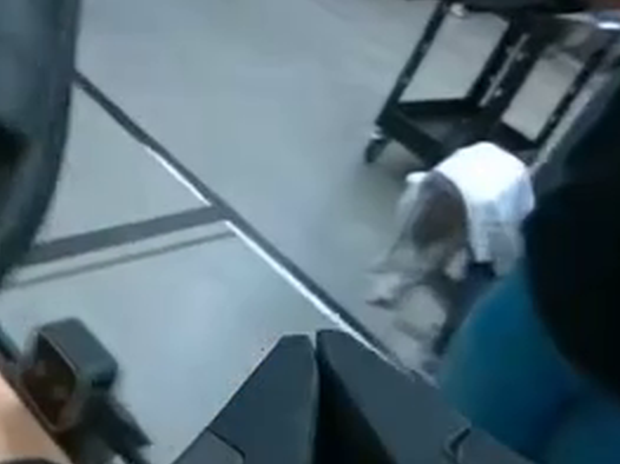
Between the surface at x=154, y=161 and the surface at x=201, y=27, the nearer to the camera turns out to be the surface at x=154, y=161.
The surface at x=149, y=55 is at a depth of 3.29 meters.
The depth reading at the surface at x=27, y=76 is 0.23 meters.
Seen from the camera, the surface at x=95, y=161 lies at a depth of 2.39 meters.
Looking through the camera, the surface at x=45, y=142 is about 0.23 meters away.
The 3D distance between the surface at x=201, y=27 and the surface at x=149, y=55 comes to 0.69 meters.
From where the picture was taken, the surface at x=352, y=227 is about 2.79 meters away.
